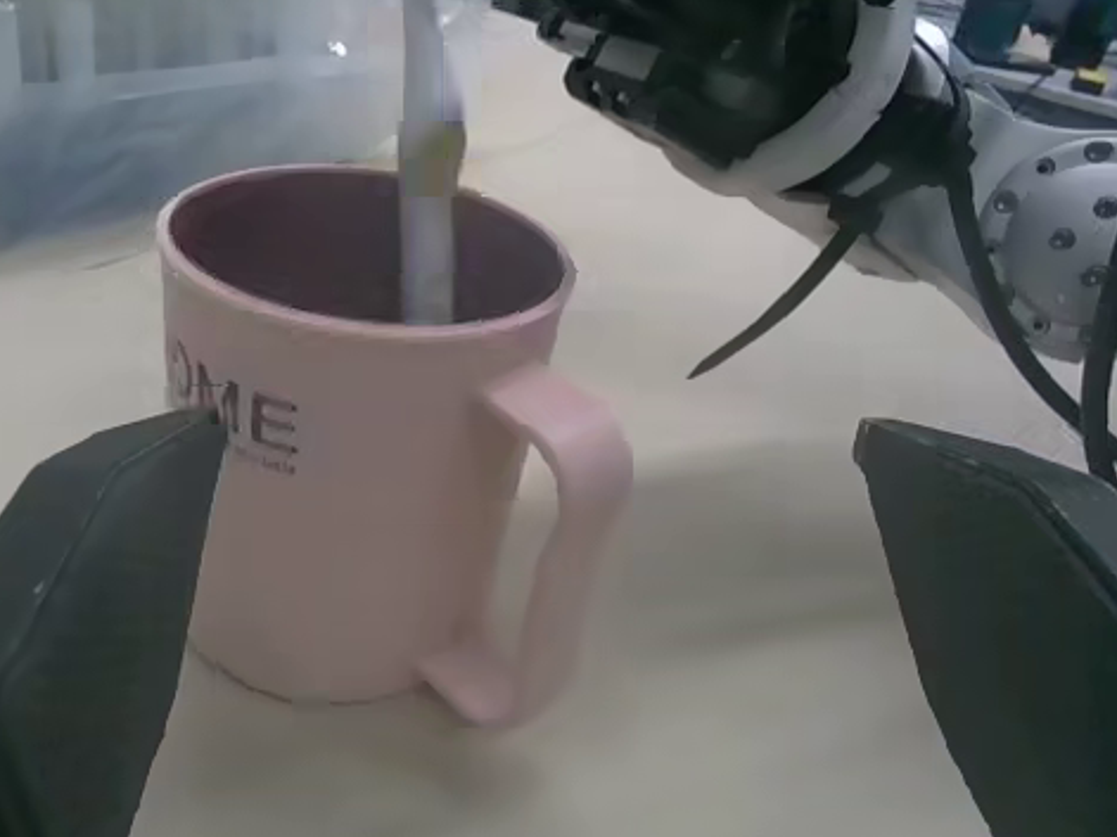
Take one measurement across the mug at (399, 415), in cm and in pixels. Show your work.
True span ~ 11.1 cm
Opposite edges: (384, 170), (417, 686)
Apparent span = sqrt((417 - 384)**2 + (686 - 170)**2) = 517 px
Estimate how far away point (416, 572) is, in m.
0.181
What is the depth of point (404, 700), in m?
0.197
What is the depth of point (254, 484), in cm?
16.8
